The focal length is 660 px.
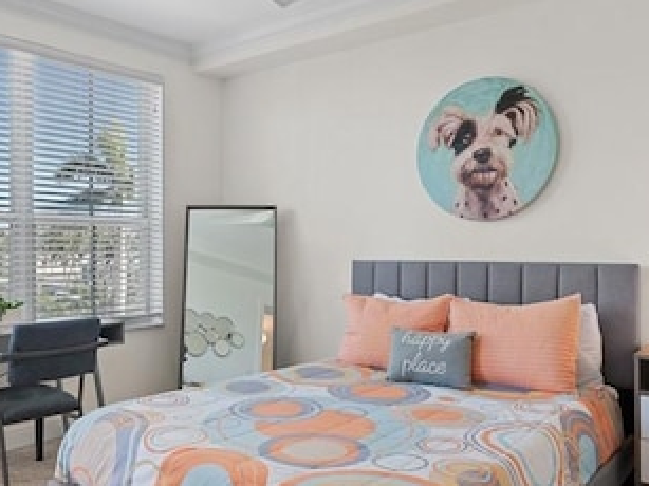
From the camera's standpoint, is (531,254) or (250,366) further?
(250,366)

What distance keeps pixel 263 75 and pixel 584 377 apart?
306 centimetres

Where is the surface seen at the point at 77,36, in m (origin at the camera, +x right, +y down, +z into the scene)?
(-1.59, -1.32, 4.12)

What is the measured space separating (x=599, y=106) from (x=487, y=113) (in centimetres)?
59

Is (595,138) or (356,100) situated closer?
(595,138)

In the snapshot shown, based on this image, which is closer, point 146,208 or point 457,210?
point 457,210

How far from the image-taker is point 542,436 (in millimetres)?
2346

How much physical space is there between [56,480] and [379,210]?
2513mm

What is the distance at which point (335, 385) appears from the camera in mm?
3051

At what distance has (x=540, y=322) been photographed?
3.11 metres

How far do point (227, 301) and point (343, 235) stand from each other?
3.14 ft

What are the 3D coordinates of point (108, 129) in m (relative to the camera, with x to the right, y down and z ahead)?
(-1.47, -0.77, 4.38)

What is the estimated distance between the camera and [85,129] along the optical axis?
167 inches

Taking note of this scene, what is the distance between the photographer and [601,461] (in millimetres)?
2772

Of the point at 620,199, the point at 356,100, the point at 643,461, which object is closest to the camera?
the point at 643,461

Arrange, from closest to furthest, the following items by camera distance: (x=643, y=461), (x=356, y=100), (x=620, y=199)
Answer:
1. (x=643, y=461)
2. (x=620, y=199)
3. (x=356, y=100)

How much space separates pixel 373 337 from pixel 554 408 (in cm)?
110

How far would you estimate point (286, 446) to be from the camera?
2127mm

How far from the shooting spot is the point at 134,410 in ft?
8.14

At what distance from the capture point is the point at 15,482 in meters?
3.29

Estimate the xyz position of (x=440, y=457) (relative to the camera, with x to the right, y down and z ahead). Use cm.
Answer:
(36, 66, 205)

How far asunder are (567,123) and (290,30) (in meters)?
1.83

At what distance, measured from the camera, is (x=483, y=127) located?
3.79m
